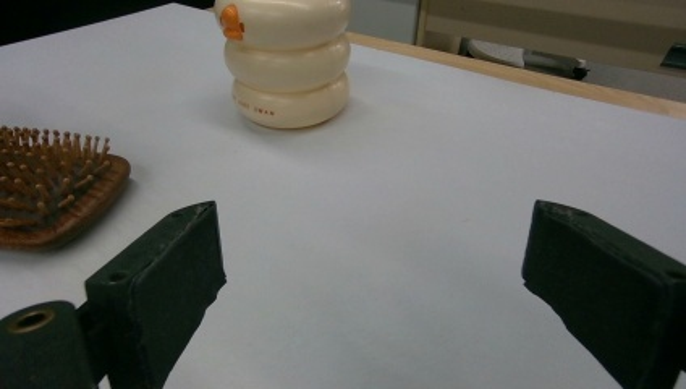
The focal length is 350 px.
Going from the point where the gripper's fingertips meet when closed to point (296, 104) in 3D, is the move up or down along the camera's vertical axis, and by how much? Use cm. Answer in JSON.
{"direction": "up", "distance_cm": 7.6}

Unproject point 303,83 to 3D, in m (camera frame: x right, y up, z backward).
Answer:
(-0.029, 0.083, -0.264)

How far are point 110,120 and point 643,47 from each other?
4.657ft

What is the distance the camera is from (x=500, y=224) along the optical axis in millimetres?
211

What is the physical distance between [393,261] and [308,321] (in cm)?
5.6

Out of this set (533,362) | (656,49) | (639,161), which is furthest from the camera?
(656,49)

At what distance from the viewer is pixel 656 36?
3.425ft

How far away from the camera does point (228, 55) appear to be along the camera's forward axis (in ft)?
0.873

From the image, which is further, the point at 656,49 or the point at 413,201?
the point at 656,49

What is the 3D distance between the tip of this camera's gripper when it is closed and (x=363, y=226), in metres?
0.100

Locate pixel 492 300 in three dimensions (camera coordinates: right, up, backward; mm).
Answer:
(74, -53, -173)

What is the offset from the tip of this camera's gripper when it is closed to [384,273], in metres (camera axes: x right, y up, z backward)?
(0.013, -0.035, -0.074)

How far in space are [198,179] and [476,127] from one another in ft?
0.736

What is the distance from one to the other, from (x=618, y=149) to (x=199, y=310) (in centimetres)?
31.6

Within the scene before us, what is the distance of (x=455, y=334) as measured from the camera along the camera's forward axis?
6.31 inches

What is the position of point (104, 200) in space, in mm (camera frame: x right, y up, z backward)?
(-144, -4, -211)

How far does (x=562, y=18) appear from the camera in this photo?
114.6 centimetres

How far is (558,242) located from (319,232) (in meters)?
0.139

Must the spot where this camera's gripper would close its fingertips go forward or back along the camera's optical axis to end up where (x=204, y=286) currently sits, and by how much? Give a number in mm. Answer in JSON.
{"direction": "back", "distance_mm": 28}

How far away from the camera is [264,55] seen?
0.248 meters

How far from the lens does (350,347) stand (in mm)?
156

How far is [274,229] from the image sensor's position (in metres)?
0.210

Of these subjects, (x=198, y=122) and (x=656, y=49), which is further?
(x=656, y=49)

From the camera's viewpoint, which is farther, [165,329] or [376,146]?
[376,146]

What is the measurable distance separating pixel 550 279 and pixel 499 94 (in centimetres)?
29.7

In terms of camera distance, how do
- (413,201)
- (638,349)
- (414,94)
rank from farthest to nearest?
(414,94) > (413,201) > (638,349)

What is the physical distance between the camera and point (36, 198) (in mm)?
196
